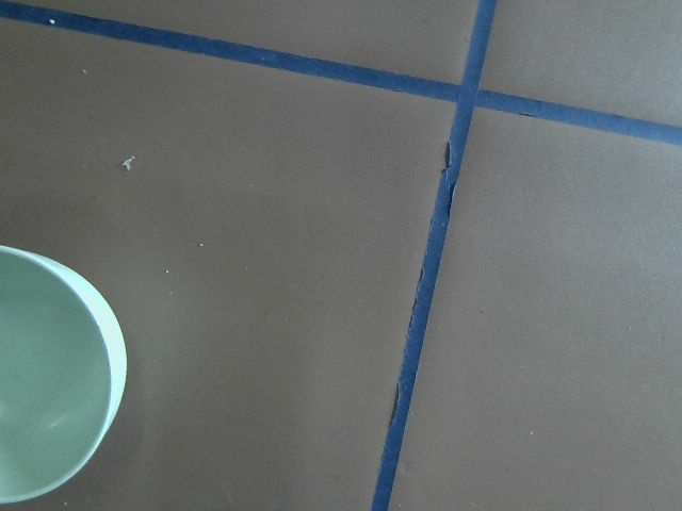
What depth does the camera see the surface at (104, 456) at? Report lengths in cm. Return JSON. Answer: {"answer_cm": 31.0}
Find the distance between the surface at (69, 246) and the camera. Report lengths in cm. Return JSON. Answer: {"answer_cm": 30.1}
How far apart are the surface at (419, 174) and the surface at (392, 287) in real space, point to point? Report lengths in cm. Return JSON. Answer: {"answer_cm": 7.0}
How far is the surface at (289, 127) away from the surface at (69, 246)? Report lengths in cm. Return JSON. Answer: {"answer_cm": 15.3}
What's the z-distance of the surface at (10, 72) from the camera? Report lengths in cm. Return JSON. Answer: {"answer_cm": 29.5}
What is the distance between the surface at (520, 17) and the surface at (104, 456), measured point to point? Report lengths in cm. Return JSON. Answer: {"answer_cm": 36.6}
